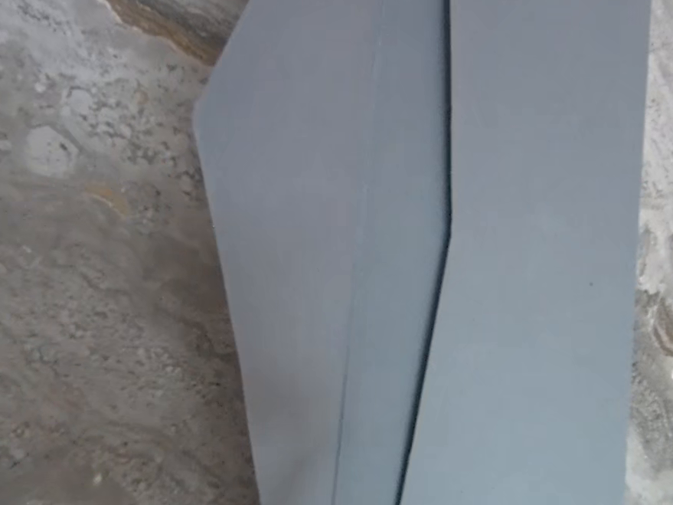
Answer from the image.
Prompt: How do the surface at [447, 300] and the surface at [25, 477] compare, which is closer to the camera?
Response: the surface at [25, 477]

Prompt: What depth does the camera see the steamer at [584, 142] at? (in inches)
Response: can't see any steamer

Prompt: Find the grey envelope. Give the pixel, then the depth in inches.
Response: [506, 256], 6.4 in

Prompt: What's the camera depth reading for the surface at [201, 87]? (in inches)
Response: 5.1 in

